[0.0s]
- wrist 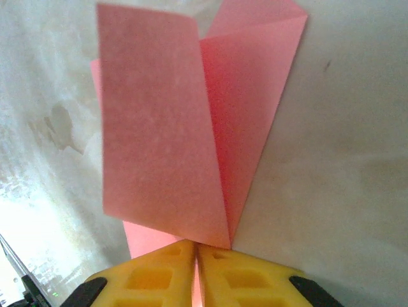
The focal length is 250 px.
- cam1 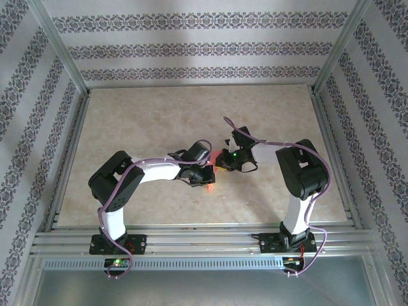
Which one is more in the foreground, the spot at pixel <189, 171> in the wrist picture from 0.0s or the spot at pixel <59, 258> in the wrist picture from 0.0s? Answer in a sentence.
The spot at pixel <189, 171> in the wrist picture from 0.0s is closest.
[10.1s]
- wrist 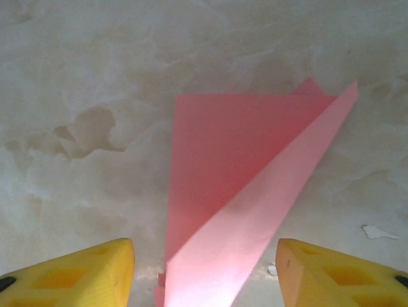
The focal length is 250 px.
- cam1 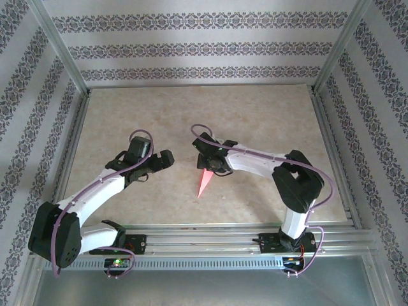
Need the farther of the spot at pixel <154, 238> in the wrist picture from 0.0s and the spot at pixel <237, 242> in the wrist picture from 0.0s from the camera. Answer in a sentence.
The spot at pixel <154, 238> in the wrist picture from 0.0s is the farther one.
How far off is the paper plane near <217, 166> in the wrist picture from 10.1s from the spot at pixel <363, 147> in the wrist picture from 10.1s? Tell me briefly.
Just about 7.1 centimeters.
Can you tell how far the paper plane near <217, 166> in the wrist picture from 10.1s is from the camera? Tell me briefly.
Roughly 13.0 centimeters.
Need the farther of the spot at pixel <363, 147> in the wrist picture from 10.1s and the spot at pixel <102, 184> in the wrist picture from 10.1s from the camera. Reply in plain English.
Probably the spot at pixel <102, 184> in the wrist picture from 10.1s.
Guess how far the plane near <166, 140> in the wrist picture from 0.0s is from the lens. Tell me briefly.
Depth: 6.9 centimeters.
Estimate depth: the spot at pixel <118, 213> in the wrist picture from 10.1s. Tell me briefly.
Roughly 14.5 centimeters.
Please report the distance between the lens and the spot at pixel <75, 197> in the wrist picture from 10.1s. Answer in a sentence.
The spot at pixel <75, 197> in the wrist picture from 10.1s sits about 15.0 centimeters away.
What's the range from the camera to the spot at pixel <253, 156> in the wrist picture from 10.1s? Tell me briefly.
12.5 centimeters, roughly.
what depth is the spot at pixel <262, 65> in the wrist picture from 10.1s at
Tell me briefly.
Somewhere near 12.4 centimeters.
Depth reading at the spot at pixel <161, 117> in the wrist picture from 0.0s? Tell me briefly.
Depth: 6.7 centimeters.
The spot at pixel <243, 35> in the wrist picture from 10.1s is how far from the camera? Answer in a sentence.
It's 12.5 centimeters away.
